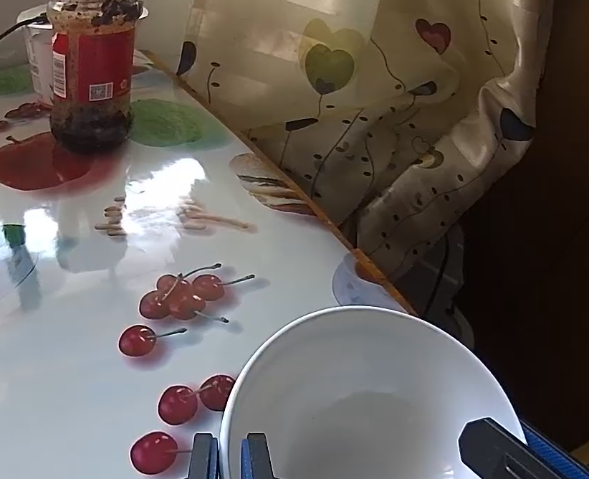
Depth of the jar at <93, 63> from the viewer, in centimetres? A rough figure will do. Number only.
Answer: 26
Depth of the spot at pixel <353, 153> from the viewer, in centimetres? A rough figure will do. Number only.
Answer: 47
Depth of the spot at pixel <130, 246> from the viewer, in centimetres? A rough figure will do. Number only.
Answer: 24
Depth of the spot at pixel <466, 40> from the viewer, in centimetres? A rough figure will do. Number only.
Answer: 47
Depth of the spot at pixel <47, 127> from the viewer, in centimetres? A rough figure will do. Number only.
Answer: 32
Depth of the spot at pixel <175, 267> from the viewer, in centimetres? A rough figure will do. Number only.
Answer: 24
